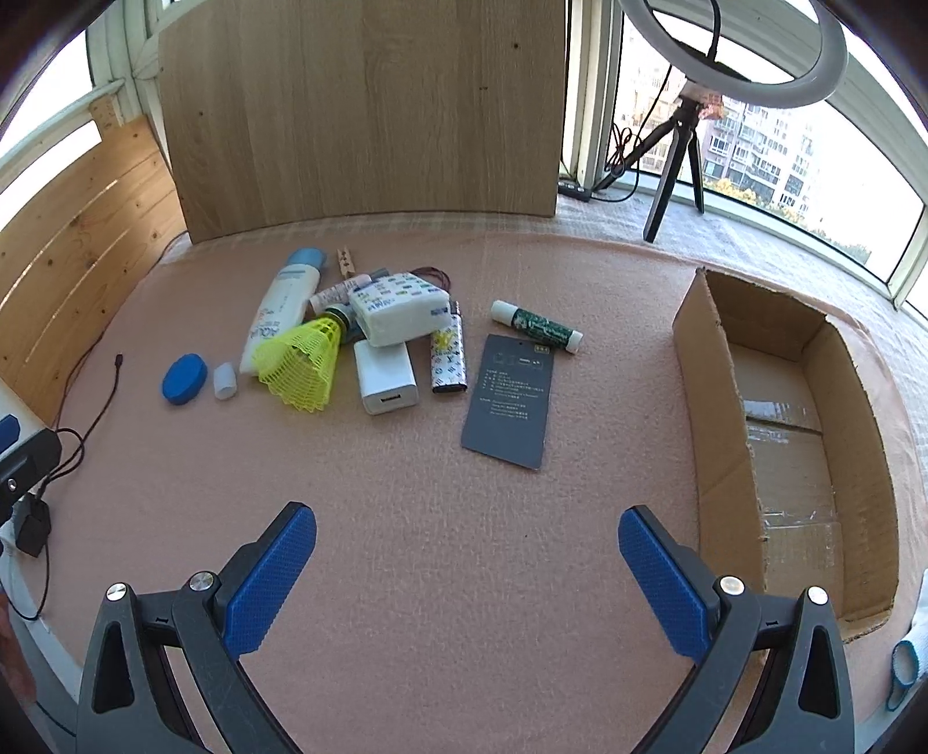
1. Give me the range from the camera to the dark card. [m]
0.222
2. For a two-finger grasp, how wide is the dark card in m?
0.049
3. Distance of the blue round lid @ x=185, y=378 from the lens in m?
0.238
